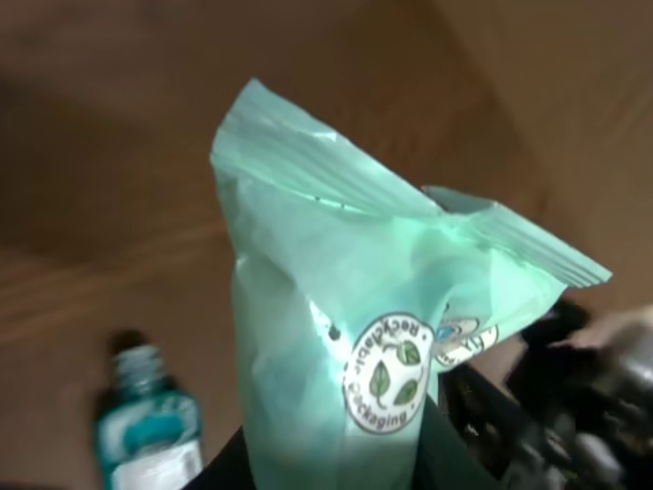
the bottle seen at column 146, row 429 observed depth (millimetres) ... 327
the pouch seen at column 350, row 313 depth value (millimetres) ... 77
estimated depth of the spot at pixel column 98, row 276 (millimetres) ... 375
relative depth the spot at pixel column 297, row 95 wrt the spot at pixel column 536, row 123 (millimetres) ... -233
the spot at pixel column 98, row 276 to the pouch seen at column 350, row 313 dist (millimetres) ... 357
